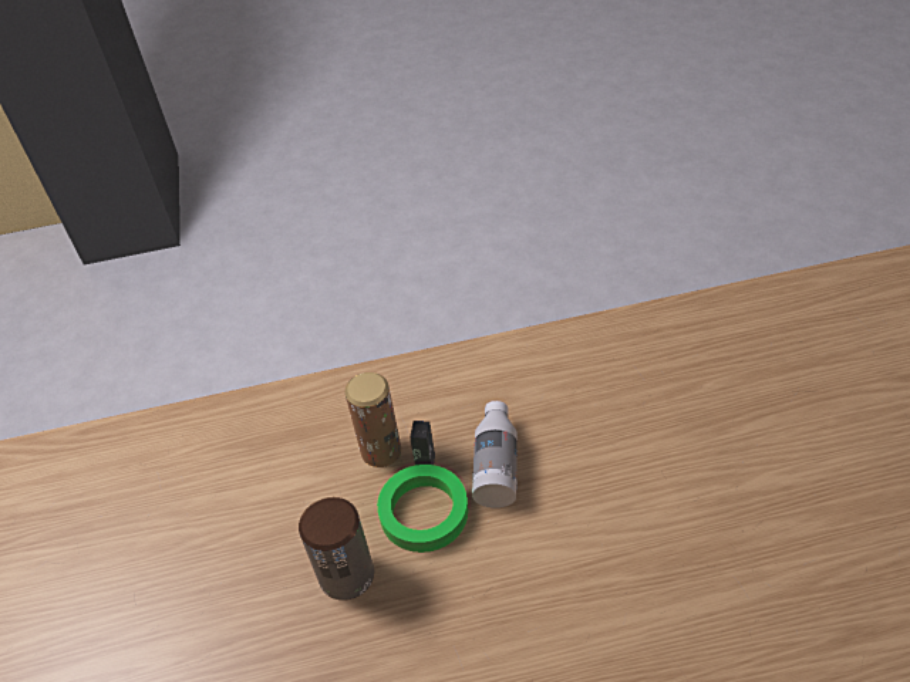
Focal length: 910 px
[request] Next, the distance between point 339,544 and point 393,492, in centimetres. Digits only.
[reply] 16.2
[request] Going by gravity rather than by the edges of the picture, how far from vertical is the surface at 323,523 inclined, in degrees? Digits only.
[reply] 90
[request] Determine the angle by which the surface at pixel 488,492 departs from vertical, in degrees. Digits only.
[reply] 1
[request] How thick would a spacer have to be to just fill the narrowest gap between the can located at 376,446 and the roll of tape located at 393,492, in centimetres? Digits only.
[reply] 2.8
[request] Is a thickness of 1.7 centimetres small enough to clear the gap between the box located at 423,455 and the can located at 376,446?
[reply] Yes.
